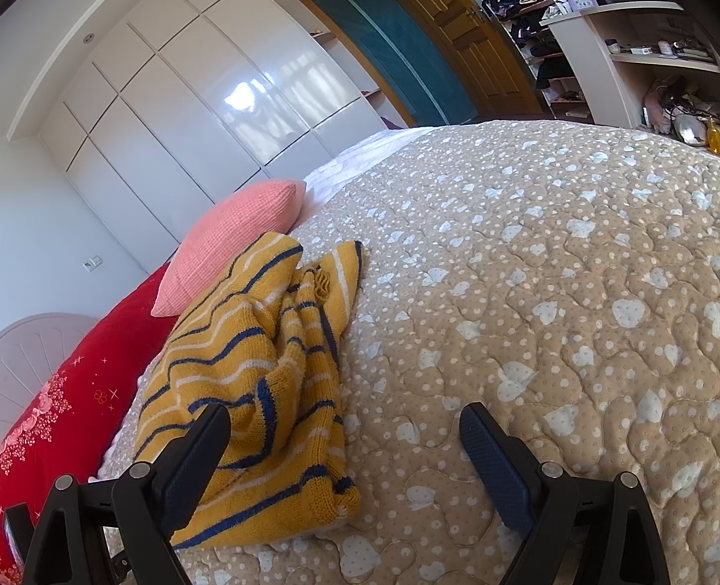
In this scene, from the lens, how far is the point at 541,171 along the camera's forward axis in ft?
0.641

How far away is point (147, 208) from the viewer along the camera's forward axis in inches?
72.17

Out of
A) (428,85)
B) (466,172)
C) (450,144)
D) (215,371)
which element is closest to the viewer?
(215,371)

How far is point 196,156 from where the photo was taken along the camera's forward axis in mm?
1755

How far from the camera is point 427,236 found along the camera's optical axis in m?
0.233

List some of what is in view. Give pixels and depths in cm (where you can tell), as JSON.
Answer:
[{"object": "red pillow", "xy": [62, 425]}, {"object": "tan heart-print quilt", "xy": [550, 325], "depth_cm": 10.8}, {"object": "pink pillow", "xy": [236, 241], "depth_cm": 54.0}]

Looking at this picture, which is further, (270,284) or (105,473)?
(105,473)

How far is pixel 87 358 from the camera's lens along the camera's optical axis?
47.6cm

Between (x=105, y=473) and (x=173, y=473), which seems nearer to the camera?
(x=173, y=473)

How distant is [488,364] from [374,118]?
2.149 meters

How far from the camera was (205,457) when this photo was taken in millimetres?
76

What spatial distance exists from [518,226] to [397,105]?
2766 millimetres

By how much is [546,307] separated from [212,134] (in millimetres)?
2209

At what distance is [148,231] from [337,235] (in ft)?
7.369

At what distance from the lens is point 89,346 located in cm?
51.2

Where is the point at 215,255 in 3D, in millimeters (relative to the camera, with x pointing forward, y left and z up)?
(544, 279, 77)

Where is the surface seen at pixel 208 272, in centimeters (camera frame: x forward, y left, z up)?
(55.3, 29.8, 4.5)

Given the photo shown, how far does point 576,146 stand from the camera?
0.192 m
